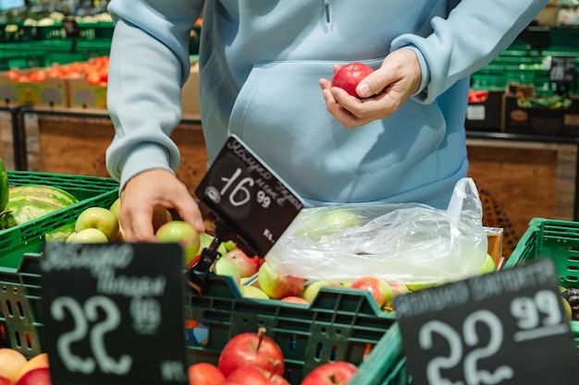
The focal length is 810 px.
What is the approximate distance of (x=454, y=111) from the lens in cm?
180

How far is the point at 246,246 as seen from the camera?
1245mm

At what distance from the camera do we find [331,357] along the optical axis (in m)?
1.17

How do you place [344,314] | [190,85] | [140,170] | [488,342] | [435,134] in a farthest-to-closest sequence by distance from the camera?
[190,85]
[435,134]
[140,170]
[344,314]
[488,342]

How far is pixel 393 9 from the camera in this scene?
5.31 ft

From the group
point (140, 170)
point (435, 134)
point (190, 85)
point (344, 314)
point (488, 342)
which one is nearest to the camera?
point (488, 342)

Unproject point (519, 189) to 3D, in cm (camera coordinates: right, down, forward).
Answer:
(106, -1, 371)

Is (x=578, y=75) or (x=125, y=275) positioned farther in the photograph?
(x=578, y=75)

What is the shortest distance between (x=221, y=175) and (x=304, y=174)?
0.54 metres

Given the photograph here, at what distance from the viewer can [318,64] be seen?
1.66 m

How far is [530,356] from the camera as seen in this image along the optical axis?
2.93 feet

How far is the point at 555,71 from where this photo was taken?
414 centimetres

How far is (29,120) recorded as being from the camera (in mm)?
4434

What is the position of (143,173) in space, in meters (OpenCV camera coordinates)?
(-0.26, -0.03, 1.42)

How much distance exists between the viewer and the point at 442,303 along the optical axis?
887 mm

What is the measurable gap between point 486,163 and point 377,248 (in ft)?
7.89

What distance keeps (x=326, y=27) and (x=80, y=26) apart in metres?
5.89

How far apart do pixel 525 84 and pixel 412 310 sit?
3.58 metres

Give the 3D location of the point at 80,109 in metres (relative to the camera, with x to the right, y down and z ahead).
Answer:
(-1.14, -0.45, 4.40)

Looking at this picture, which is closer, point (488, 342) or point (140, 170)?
point (488, 342)

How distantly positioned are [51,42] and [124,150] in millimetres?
5395

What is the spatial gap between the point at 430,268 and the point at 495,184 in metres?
2.44

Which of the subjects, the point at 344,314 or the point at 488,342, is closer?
the point at 488,342
